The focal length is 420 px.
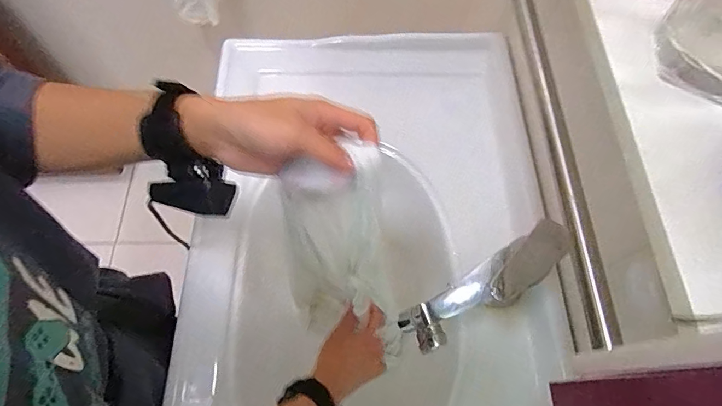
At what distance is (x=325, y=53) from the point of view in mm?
697

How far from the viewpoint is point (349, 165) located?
0.313m

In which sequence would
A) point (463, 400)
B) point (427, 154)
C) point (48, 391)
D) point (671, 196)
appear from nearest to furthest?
point (671, 196), point (48, 391), point (463, 400), point (427, 154)

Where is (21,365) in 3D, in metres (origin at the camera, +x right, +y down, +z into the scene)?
(-0.201, 0.096, 0.248)

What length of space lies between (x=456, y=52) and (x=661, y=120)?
20.22 inches

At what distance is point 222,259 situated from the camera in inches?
21.69

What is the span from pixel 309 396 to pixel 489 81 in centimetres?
52.6

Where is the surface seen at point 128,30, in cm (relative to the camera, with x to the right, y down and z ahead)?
(-52.1, -38.7, 94.1)

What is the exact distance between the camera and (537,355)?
19.98 inches

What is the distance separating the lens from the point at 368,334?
0.510 meters

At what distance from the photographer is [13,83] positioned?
0.319 m

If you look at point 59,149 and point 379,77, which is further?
point 379,77

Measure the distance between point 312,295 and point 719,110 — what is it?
1.439ft

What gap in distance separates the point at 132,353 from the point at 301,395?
19.1 centimetres

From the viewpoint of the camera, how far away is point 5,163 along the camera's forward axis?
32.0cm

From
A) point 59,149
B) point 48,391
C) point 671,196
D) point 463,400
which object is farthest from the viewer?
point 463,400

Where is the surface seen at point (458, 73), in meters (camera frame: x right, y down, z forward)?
(0.158, -0.211, 0.681)

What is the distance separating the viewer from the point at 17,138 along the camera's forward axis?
0.324 meters

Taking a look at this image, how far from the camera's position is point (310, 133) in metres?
0.304

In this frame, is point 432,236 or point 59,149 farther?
point 432,236

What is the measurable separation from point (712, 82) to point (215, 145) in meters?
0.307

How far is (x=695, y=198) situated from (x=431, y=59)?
55.1 centimetres
